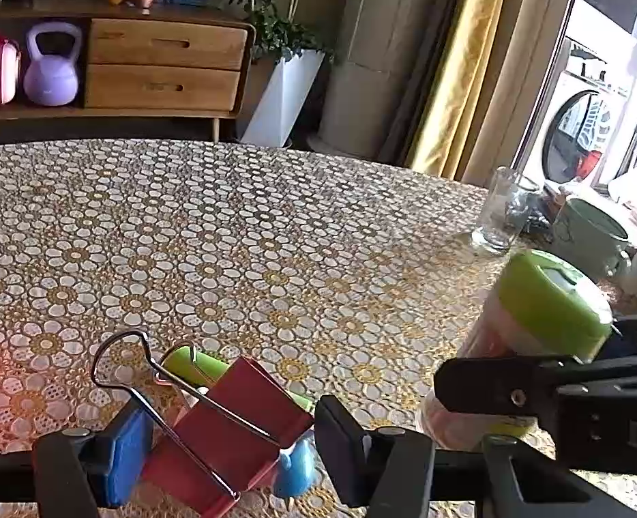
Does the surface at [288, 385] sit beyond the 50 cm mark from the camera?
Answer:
no
